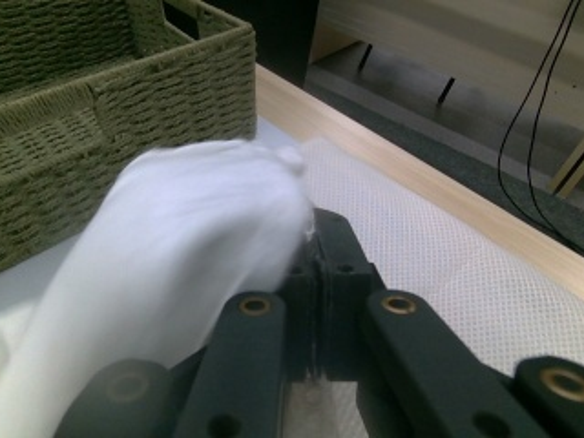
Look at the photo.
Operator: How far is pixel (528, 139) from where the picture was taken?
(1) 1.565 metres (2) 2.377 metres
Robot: (1)
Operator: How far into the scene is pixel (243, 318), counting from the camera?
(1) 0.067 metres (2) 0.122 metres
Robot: (1)
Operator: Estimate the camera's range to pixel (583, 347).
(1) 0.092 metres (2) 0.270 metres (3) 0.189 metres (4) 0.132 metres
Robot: (2)
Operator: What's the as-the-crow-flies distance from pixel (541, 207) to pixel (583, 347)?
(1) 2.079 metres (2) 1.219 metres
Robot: (2)
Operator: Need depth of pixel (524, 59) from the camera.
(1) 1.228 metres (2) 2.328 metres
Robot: (1)
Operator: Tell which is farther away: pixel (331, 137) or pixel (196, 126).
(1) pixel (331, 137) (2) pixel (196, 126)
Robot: (1)
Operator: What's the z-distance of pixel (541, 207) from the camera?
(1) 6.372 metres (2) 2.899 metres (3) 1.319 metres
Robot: (3)
